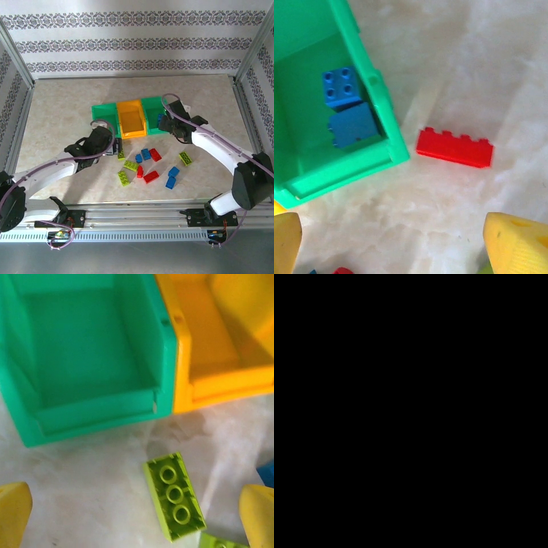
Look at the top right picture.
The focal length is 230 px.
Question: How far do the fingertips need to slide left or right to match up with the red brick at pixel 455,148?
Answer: It comes to 5.4 centimetres to the right.

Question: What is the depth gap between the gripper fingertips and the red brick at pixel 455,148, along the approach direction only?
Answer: Around 9.9 centimetres forward.

